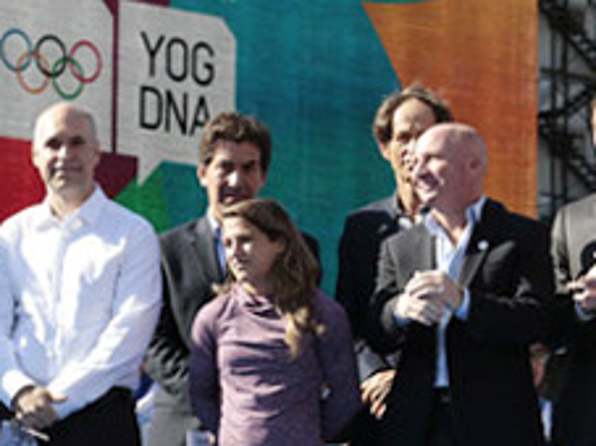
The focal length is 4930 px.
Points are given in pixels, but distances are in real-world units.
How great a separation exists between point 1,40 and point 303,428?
4583 centimetres

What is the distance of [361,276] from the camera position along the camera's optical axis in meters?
14.1

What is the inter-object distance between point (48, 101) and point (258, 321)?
150 ft

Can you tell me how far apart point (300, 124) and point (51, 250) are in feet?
157

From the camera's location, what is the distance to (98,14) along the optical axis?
6010cm

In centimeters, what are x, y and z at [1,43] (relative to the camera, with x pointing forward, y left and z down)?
(5902, 355, -215)

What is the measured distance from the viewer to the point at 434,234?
13714 mm

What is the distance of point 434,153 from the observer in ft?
44.7

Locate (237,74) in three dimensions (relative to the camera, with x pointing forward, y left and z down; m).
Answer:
(61.85, 0.76, -1.86)

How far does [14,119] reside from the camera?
59392mm

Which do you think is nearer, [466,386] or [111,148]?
[466,386]

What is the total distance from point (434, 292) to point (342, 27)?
5014cm

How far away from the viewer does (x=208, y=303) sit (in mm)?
14255

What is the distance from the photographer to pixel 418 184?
13.8 m

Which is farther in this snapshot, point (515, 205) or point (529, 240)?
point (515, 205)

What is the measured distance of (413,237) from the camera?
45.2ft

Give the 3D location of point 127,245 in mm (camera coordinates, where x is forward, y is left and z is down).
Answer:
(14059, 487, 64)

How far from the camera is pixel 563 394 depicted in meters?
13.6

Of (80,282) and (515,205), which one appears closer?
(80,282)

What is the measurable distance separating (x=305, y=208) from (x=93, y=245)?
159ft

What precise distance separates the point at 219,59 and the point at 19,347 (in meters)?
47.5
